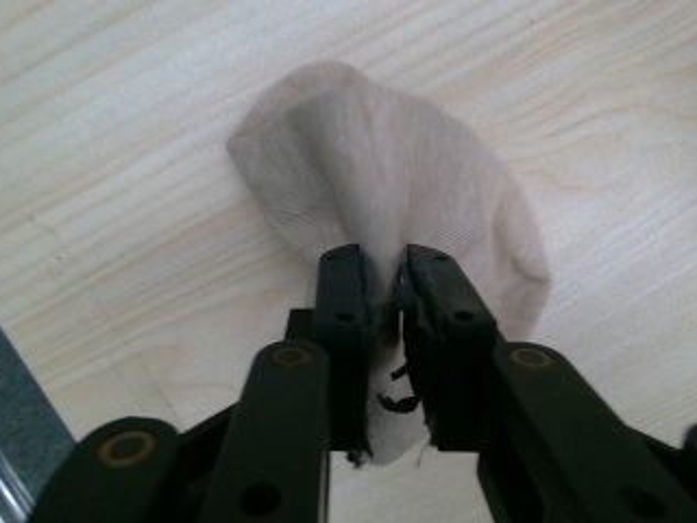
How far away from the viewer does point <157, 120> sit, in centimeters? Number only.
14.9
Along the viewing direction, how far away is point <465, 66>, in centimeters? Number only.
14.7
Would you say point <663, 62> lies more than 30 centimetres from where the camera is? Write 1 for yes and 0 for no.
0
What's the range from the camera to point <20, 242>, in centimeters? Number only.
15.5
From point <502, 212>, how far is point <663, 62>, in centimeters? Number only.
6.8
